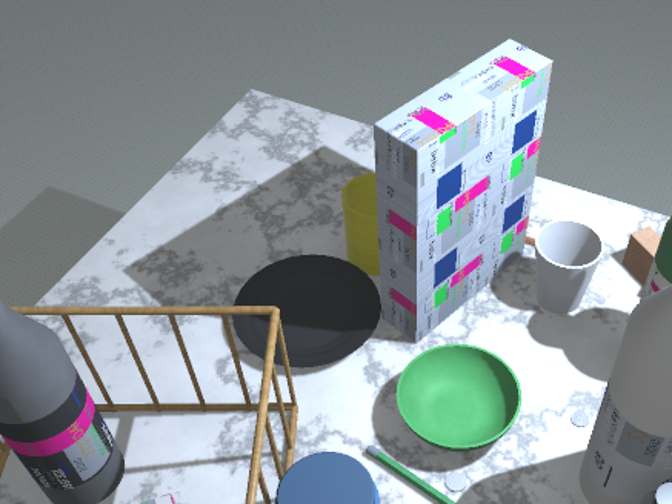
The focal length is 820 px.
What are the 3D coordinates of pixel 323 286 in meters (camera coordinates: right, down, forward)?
(-0.014, 0.040, 0.956)

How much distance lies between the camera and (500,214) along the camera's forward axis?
2.867 feet

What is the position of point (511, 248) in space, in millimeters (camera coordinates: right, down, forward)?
(203, -5, 939)

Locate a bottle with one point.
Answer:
[28, 387]

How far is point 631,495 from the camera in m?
0.691

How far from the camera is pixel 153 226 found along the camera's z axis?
1049 millimetres

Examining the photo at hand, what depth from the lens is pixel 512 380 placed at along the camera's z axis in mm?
810

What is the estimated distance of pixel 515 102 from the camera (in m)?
0.774

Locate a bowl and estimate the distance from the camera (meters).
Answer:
[459,397], 0.836 meters

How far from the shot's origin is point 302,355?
880 millimetres

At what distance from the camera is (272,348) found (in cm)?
70.0

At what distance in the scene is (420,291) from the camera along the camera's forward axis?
0.835 metres
